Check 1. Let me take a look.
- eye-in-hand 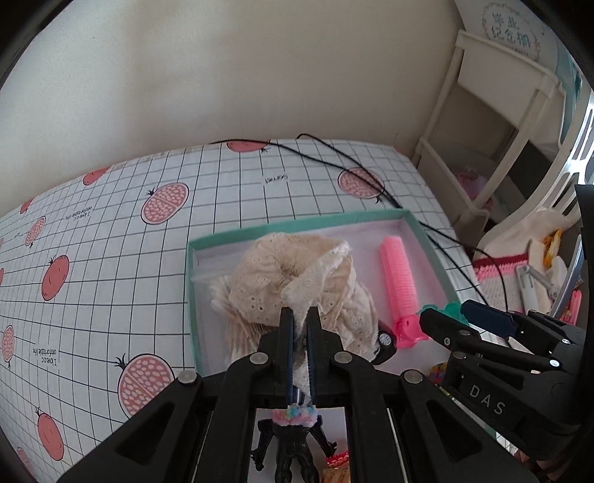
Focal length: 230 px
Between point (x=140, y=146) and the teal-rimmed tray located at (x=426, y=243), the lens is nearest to the teal-rimmed tray located at (x=426, y=243).
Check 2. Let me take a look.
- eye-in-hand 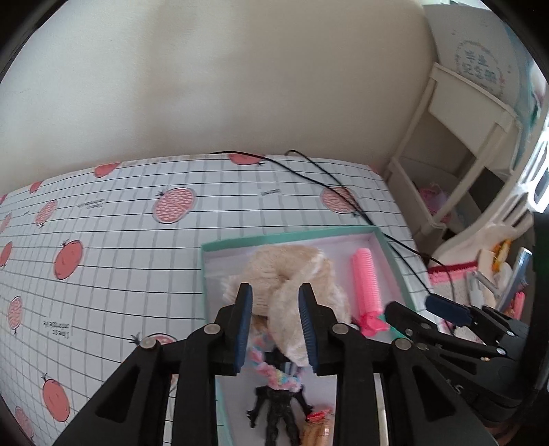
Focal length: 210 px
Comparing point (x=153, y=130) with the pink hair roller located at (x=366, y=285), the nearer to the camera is the pink hair roller located at (x=366, y=285).
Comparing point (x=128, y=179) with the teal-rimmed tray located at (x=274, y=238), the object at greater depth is point (x=128, y=179).
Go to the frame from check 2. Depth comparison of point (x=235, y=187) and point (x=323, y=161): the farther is point (x=323, y=161).
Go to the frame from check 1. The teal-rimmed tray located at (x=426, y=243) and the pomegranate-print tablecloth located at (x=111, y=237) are 36.3 cm apart.
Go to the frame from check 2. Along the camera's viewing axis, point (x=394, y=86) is 30.1 cm out.
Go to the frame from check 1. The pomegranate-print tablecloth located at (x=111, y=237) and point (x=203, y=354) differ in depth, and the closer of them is point (x=203, y=354).
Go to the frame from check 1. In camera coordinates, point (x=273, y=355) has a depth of 8.3 cm.
